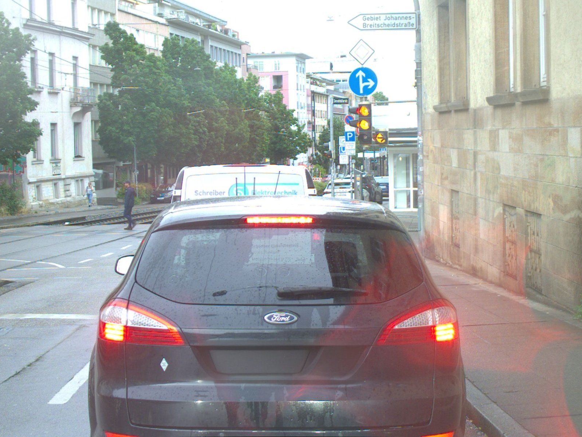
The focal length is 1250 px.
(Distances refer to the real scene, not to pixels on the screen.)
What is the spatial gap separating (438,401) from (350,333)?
493mm

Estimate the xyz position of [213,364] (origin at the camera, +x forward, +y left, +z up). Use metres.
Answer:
(5.28, 0.33, -0.61)

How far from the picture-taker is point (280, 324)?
207 inches

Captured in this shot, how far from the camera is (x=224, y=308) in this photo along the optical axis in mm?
5330

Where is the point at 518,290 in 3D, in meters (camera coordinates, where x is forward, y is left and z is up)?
(16.66, -3.03, -0.94)

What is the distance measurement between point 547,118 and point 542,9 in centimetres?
143

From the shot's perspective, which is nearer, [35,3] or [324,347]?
[324,347]

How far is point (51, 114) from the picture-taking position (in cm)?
7423

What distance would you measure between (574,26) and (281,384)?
29.5 ft

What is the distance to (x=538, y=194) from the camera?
50.0 ft

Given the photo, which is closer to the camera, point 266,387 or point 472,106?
point 266,387

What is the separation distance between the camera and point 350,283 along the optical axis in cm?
519

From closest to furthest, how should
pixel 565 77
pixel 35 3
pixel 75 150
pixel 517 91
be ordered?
pixel 565 77
pixel 517 91
pixel 35 3
pixel 75 150

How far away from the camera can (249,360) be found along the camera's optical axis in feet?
17.3

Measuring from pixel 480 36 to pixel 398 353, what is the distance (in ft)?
46.5

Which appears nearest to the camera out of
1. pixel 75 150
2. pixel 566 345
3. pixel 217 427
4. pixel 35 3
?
pixel 217 427

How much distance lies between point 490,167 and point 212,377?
13621 millimetres

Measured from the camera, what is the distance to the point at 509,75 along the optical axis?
16999mm

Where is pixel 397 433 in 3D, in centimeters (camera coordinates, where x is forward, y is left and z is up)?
(522, -44, -89)

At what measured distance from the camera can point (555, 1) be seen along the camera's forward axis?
14973 mm

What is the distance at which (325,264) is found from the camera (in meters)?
5.34

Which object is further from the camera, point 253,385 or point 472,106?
point 472,106

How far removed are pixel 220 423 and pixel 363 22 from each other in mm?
19967
